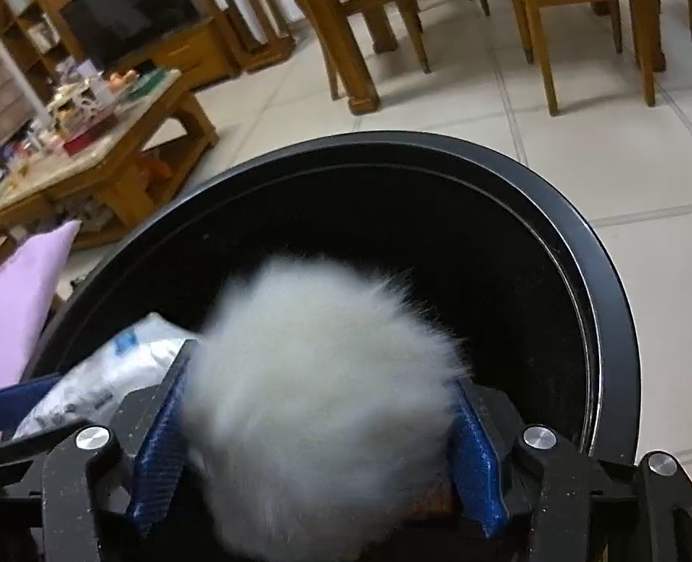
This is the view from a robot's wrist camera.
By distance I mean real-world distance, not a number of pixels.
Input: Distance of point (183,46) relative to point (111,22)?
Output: 29.9 in
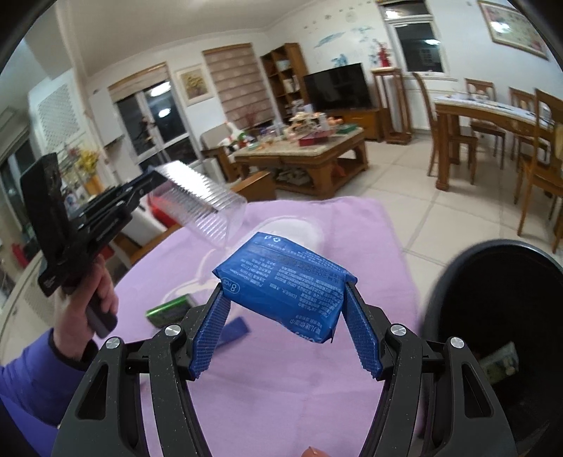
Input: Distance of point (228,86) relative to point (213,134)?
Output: 39.9 in
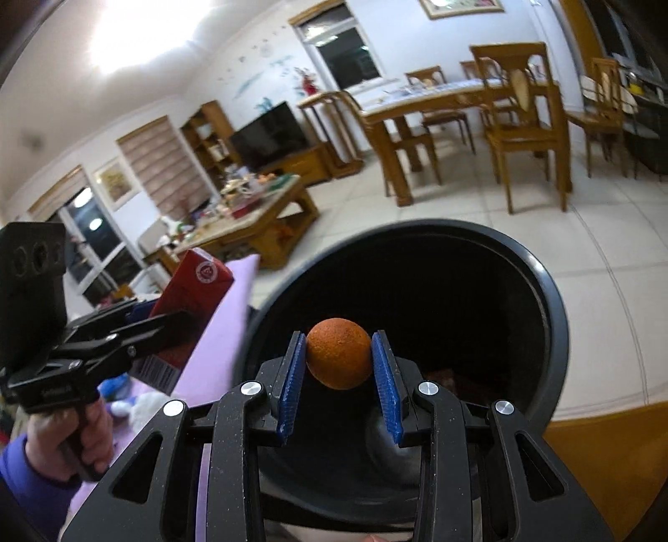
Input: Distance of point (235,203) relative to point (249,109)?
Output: 86.8 in
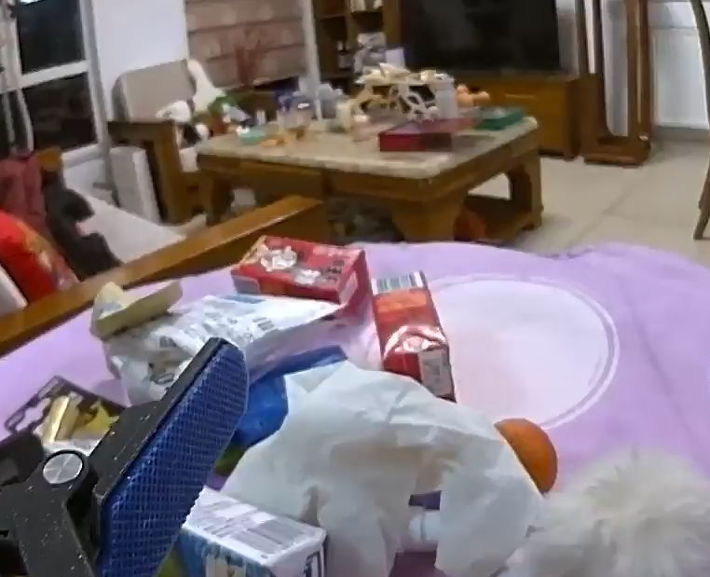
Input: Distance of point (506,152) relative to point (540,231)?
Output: 16.6 in
